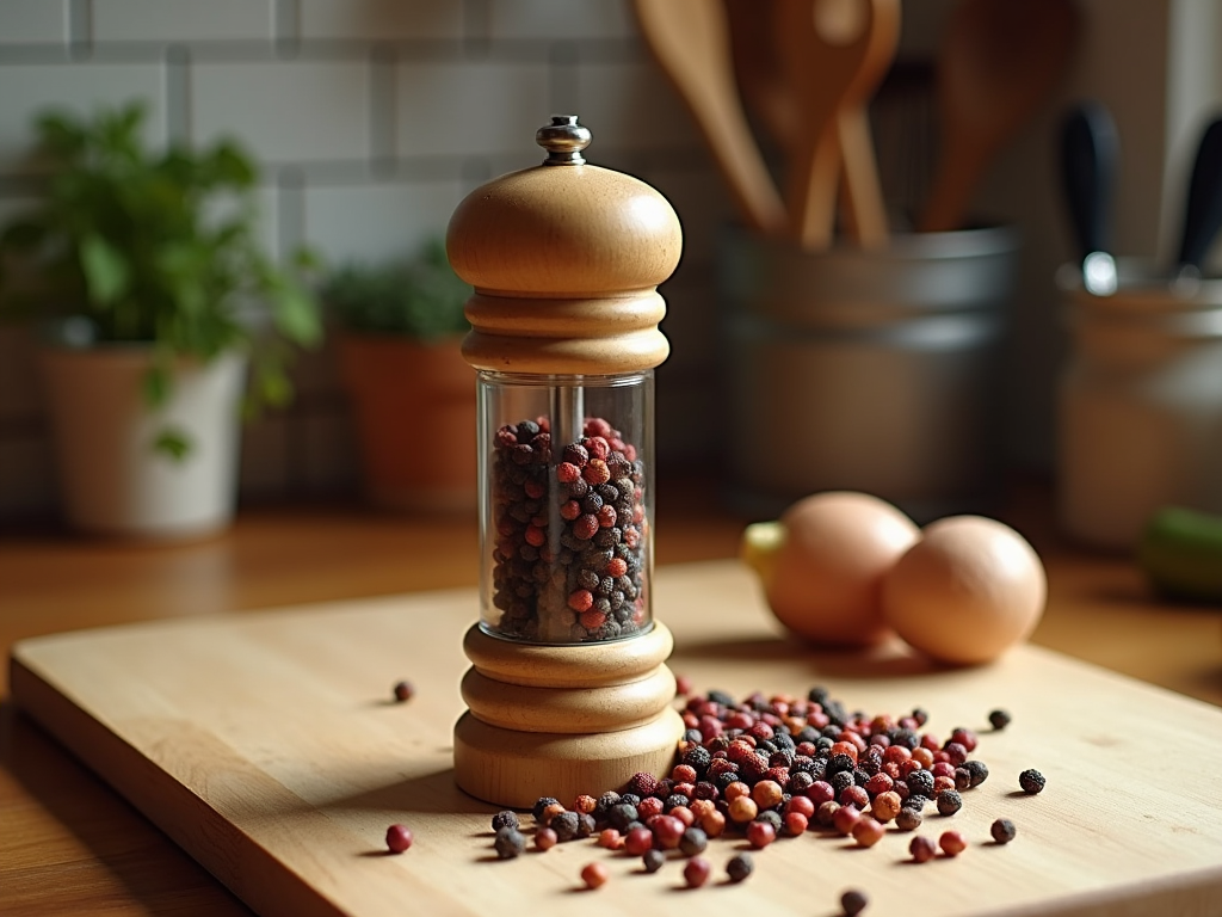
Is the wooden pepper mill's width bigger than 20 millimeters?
Yes
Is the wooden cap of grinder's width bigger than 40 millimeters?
Yes
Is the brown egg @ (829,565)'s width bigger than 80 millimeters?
No
